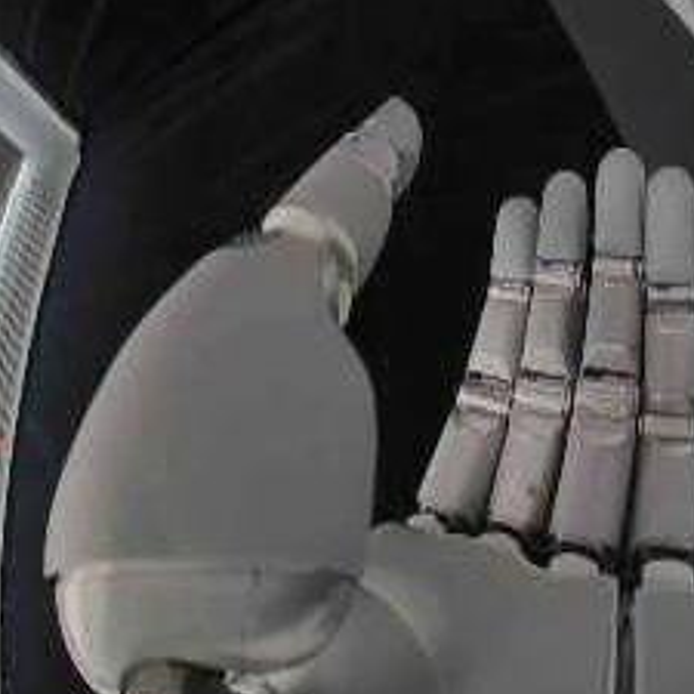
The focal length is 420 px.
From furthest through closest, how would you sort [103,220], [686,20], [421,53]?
[103,220] > [421,53] > [686,20]

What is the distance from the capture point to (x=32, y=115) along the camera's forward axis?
4.503 feet

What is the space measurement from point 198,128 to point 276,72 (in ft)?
1.054

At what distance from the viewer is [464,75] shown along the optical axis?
2.958ft

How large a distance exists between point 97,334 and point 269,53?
97.6 centimetres

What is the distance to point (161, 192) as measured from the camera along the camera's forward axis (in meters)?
1.342

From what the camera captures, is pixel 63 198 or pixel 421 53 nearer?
pixel 421 53

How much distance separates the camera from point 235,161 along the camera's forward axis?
47.45 inches

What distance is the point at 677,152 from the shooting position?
0.851 ft

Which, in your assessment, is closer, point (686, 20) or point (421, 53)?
point (686, 20)

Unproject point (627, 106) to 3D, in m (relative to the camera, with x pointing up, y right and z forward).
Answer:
(0.184, 0.272, 0.320)

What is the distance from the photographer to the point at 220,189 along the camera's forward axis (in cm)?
120.3

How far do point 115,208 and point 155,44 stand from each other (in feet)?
1.980

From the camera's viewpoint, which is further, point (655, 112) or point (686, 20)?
point (655, 112)

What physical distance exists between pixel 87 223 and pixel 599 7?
5.974 ft

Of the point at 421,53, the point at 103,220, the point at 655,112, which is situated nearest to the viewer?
the point at 655,112

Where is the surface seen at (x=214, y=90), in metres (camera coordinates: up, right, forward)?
(0.726, -0.495, 1.365)

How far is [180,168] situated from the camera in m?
1.328

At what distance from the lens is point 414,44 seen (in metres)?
1.029

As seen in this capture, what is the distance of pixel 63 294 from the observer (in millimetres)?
1509

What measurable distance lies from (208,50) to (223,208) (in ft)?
2.337

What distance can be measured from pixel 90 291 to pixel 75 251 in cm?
26.5

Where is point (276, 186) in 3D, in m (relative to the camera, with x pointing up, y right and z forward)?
(0.347, -0.198, 1.104)
